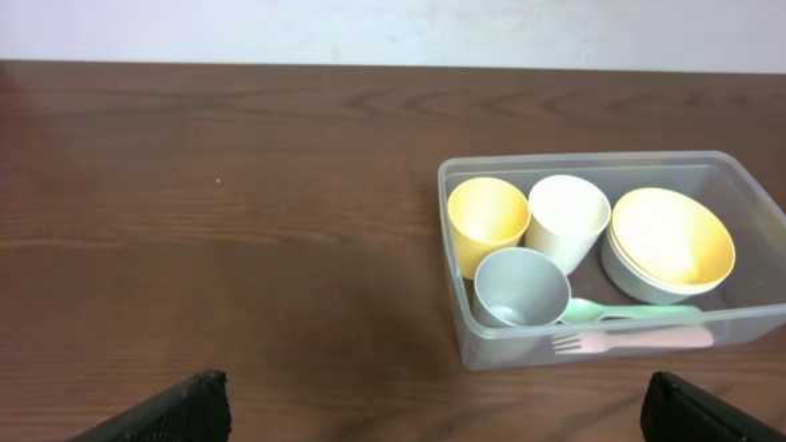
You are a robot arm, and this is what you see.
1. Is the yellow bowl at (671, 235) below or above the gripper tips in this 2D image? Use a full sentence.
The yellow bowl at (671, 235) appears above the gripper tips in the 2D image.
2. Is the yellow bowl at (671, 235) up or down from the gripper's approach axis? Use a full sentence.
For pointing at the yellow bowl at (671, 235), the required vertical shift in the end effector's frame is down.
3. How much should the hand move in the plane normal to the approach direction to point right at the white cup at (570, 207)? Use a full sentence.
Aligning the claw with the white cup at (570, 207) in the tool frame takes 0.134m right and 0.083m down.
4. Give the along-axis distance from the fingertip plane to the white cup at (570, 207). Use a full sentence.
The axial distance from the jaws to the white cup at (570, 207) is 0.318m.
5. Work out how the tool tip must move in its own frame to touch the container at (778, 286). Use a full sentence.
Using the gripper's own axes, the move from the fingertips to the container at (778, 286) is 0.314m right, 0.135m down and 0.259m forward.
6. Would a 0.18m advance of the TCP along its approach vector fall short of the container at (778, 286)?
yes
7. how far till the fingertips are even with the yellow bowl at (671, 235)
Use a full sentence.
The yellow bowl at (671, 235) lies ahead of the gripper tips, along the gripper axis, by 0.339m.
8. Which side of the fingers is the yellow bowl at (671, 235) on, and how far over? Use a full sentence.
The off-center distance of the yellow bowl at (671, 235) from the gripper centerline is 0.253m right.
